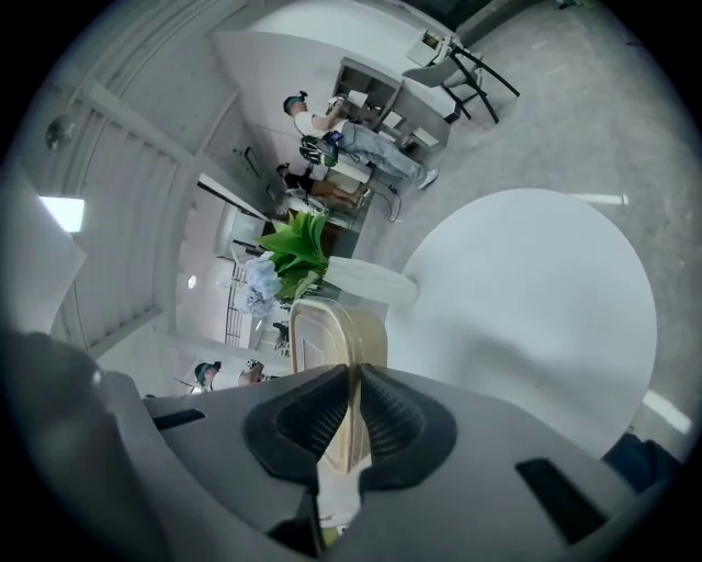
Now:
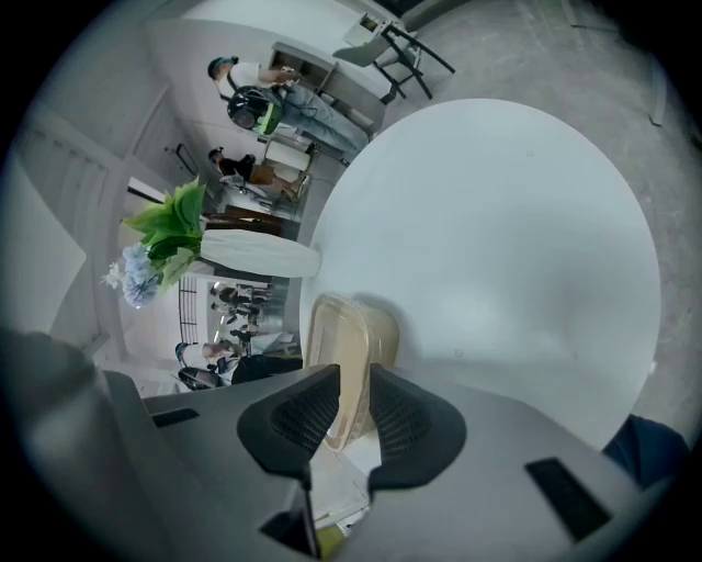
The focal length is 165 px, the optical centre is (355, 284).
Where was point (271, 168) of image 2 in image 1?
[332, 182]
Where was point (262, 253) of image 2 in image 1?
[376, 283]
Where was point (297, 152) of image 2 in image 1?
[359, 165]
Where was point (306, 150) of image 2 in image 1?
[367, 164]
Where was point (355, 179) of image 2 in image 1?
[459, 230]
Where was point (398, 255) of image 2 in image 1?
[500, 310]
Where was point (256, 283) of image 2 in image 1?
hidden
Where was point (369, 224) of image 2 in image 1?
[474, 277]
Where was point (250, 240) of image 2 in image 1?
[368, 272]
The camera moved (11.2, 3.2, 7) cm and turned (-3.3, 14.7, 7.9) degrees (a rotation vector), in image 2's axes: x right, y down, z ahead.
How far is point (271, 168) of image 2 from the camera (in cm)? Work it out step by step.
In image 1: (332, 182)
Lens distortion: too large to triangulate
Estimated depth ≈ 248.0 cm
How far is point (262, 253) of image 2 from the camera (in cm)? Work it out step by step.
In image 1: (376, 283)
Lens distortion: too large to triangulate
Estimated depth ≈ 25.3 cm
